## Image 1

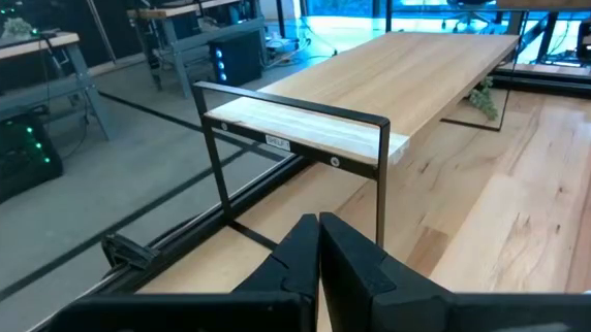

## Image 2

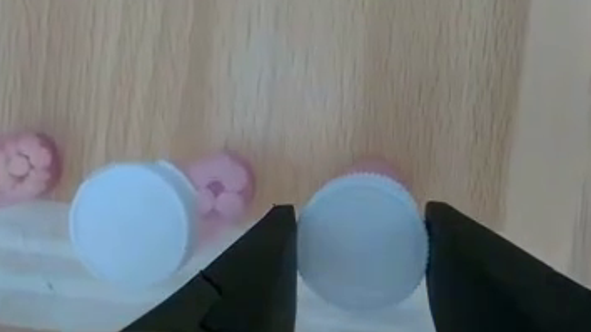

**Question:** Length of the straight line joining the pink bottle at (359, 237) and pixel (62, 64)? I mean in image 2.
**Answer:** Roughly 0.4 ft.

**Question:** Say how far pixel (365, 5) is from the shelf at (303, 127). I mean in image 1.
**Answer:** They're about 16.2 ft apart.

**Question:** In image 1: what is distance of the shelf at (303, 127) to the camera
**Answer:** Maybe 0.9 ft.

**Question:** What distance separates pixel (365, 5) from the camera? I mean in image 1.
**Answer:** Looks like 15.1 ft.

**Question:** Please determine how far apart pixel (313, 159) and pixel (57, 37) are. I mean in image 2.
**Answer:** About 0.3 ft, straight-line.

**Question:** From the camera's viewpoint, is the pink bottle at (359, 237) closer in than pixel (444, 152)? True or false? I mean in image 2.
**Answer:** True

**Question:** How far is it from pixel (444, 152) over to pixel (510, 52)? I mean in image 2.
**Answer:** Somewhere around 0.1 ft.

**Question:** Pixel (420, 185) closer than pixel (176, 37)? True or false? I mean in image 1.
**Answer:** True

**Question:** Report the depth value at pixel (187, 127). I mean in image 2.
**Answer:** Roughly 0.6 ft from the viewpoint.

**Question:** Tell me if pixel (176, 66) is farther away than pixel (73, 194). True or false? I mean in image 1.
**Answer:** True

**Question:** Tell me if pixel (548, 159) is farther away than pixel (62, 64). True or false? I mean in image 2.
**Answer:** True

